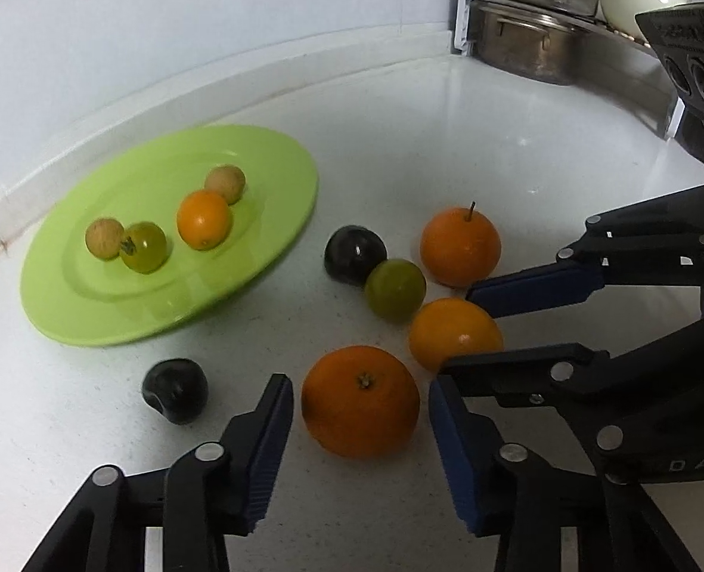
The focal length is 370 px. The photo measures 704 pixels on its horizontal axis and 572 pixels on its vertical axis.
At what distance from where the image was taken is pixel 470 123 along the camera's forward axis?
0.316 m

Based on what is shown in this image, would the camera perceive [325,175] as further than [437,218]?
Yes

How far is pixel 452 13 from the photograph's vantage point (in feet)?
1.611

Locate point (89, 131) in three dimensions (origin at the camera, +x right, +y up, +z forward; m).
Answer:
(-0.241, 0.141, 0.250)

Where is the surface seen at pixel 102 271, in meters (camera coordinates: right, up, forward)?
(-0.150, 0.009, 0.184)

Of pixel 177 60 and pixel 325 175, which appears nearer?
pixel 325 175

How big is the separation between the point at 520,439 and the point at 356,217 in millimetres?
150

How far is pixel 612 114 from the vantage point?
39.7 cm

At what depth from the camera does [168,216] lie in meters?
0.217

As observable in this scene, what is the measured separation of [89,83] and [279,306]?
281 mm

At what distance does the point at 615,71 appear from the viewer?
47.5 cm

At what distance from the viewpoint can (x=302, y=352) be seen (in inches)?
6.07

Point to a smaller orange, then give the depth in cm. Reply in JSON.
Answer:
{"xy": [450, 333], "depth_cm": 12.7}

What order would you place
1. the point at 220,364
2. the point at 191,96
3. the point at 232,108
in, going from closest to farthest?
the point at 220,364, the point at 191,96, the point at 232,108

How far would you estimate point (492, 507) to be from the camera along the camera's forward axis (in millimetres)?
61

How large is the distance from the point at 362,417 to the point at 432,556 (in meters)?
0.057

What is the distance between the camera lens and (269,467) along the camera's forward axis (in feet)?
0.262

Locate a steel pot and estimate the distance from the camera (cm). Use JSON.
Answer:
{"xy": [529, 43], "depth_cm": 41.4}

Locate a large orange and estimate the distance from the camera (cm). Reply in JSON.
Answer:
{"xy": [359, 401], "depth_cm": 10.7}

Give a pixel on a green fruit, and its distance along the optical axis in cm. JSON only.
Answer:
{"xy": [395, 288], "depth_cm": 14.9}

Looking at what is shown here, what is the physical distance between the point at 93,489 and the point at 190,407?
0.067 m

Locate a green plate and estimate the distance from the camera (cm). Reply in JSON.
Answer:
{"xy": [257, 219], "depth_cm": 19.9}
